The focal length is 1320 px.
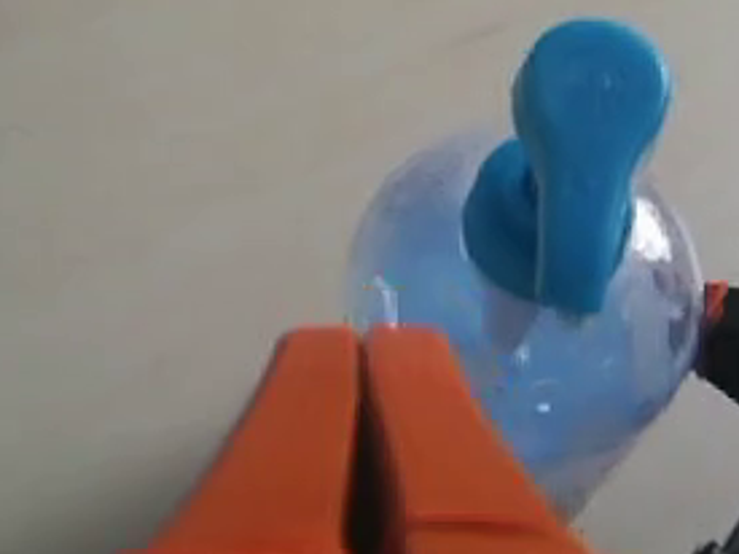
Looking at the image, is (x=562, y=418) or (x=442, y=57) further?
(x=442, y=57)

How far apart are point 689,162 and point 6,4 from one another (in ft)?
0.983

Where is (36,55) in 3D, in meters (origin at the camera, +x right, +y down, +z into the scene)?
(-0.139, -0.091, 0.542)

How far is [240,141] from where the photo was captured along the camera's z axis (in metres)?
0.539

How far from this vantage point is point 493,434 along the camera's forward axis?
9.9 centimetres

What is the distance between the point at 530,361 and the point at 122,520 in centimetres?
19.2

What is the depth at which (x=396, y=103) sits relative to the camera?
0.561 meters

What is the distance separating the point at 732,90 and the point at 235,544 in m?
0.546

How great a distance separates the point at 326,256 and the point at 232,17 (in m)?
0.123

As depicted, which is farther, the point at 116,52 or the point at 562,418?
the point at 116,52

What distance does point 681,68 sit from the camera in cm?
59.4

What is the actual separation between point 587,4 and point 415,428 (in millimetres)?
532

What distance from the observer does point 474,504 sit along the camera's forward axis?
8.9 centimetres

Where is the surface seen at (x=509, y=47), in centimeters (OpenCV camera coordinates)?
(6.3, -10.2, 58.4)

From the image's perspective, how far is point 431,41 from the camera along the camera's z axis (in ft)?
1.899

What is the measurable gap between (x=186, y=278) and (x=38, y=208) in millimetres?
64

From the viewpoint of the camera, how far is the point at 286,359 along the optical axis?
0.358ft

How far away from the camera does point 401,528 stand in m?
0.088

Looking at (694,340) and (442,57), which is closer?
(694,340)

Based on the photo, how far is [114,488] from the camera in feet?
1.525

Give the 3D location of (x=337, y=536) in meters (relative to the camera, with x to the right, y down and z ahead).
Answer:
(-0.002, 0.016, 0.087)
